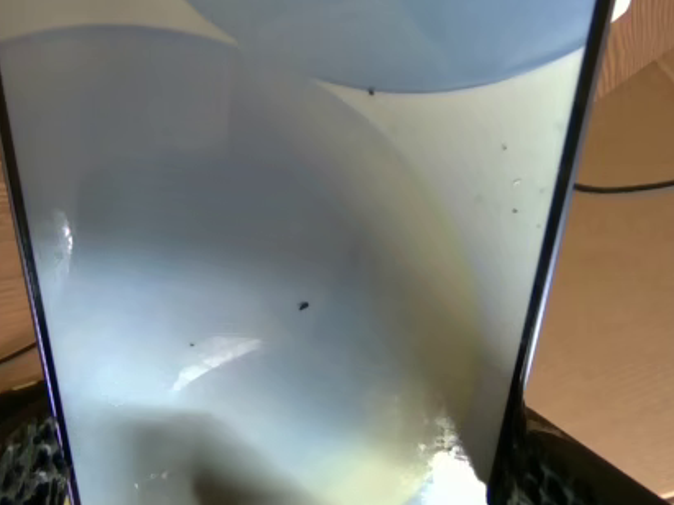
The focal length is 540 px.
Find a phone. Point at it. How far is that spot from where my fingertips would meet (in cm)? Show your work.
Where the fingertips would meet: at (286, 428), depth ≈ 9.5 cm
Phone: at (276, 223), depth ≈ 7.0 cm
Forward = object depth - fingertip depth = 7.0 - 9.5 = -2.5 cm
Right of the fingertips ≈ -0.1 cm
Down from the fingertips ≈ -3.6 cm
Straight-line distance = √(forward² + right² + down²) = √((-2.5)² + (-0.1)² + (-3.6)²) = 4.4 cm
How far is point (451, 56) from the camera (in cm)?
6.2
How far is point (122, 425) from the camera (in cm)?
8.2
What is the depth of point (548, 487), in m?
0.07
